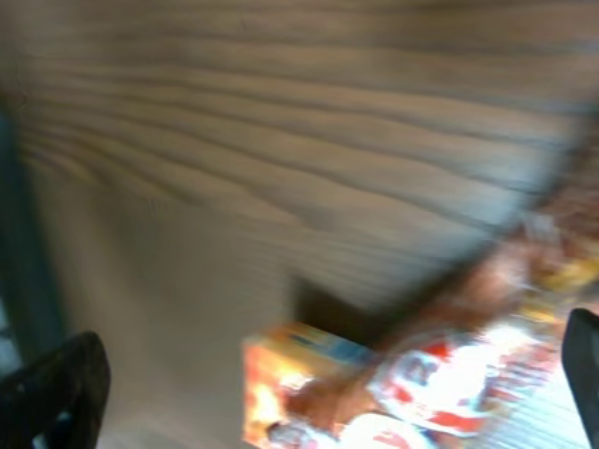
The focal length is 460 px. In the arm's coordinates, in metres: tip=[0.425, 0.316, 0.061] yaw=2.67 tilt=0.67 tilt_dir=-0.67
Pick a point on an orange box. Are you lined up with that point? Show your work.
Orange box: pixel (294, 355)
Where the gripper would land if it went straight down: (455, 252)
Offset right in the picture: about -0.051 m
Offset up in the picture: about -0.051 m
Picture right, in the arm's axes = (cos(yaw), sin(yaw)) = (cos(2.67), sin(2.67)) = (-0.891, 0.454)
Picture up, in the arm's axes = (-sin(yaw), cos(yaw)) = (-0.454, -0.891)
Move = offset right * picture right + offset up * picture up = -0.051 * (-0.891, 0.454) + (-0.051) * (-0.454, -0.891) = (0.069, 0.022) m
Target = tip + move = (0.425, 0.316) + (0.069, 0.022) = (0.494, 0.338) m
Distance to move = sqrt(0.069^2 + 0.022^2) = 0.072 m
Lined up (within 0.02 m)? 0.072 >= 0.02, so no
